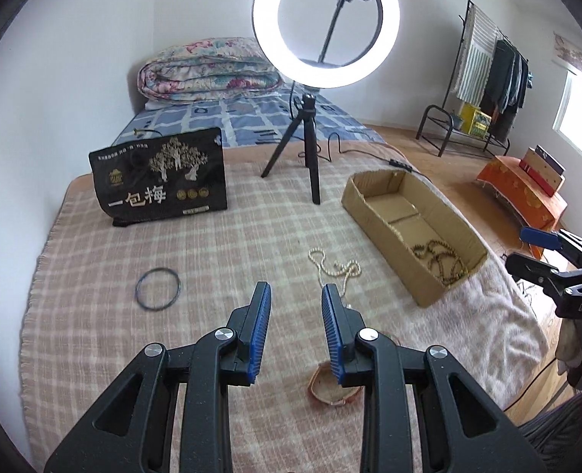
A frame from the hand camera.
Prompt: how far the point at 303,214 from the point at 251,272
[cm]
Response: about 14.9 cm

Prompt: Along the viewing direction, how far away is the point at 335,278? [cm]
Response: about 32.6 cm

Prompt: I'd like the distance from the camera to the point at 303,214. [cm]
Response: about 41.3 cm

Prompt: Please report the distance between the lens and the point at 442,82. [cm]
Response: about 156.5 cm

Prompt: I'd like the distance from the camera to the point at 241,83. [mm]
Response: about 935 mm

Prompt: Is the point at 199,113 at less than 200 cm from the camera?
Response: yes

